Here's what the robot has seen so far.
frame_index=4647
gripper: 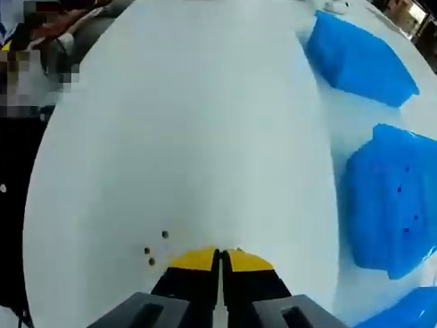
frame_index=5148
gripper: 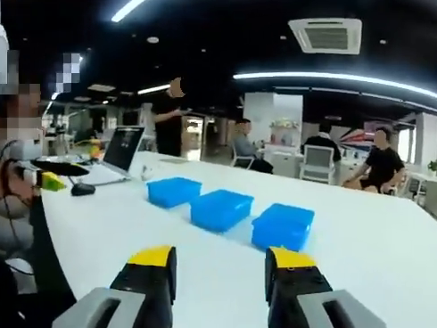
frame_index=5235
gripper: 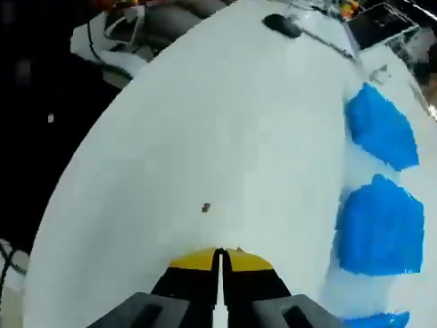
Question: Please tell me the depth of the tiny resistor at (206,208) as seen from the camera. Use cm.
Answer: 18.1 cm

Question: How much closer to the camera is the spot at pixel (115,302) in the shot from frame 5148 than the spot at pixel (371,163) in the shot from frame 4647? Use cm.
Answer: 6.7 cm

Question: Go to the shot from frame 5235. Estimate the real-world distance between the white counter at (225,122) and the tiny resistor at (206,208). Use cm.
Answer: 10.4 cm

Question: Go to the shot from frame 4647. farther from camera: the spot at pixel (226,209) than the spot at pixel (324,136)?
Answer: no

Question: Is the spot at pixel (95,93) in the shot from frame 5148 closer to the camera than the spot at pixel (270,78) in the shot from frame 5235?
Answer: no

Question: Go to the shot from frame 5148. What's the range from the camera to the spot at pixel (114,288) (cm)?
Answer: 5.6 cm

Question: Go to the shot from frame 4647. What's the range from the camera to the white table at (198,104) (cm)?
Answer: 16.9 cm

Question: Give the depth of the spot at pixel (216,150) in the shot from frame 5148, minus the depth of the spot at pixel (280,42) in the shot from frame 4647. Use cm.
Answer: 448.3 cm

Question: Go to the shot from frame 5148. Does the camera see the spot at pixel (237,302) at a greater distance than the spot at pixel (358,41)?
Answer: no

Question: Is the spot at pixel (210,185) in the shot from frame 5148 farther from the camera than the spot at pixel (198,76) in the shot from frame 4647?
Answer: yes

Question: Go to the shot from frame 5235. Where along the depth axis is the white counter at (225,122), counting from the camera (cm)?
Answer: 22.3 cm

